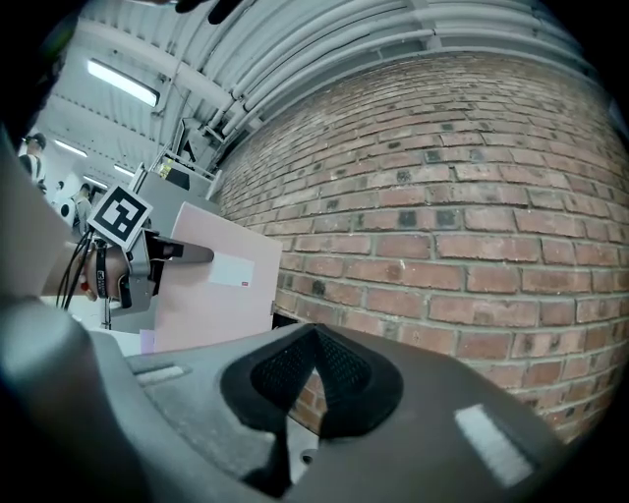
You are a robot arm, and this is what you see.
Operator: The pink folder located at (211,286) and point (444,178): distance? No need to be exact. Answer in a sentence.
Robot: The actual distance between the pink folder located at (211,286) and point (444,178) is close to 54 centimetres.
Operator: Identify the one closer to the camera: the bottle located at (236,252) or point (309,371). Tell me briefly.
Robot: No bottle in view, so I can't say.
